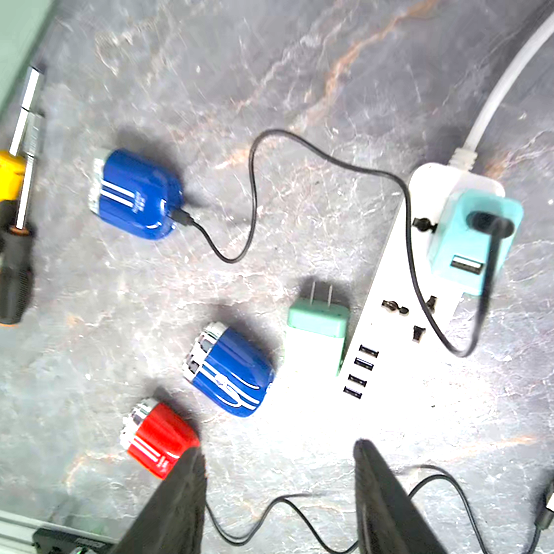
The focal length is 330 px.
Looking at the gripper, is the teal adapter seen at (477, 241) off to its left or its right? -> right
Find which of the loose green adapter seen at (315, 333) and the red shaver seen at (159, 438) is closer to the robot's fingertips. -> the loose green adapter
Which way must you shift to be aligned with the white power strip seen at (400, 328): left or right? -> right
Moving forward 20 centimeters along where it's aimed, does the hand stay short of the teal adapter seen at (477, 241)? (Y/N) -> N
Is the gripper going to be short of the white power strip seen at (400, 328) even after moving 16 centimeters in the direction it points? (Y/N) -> N
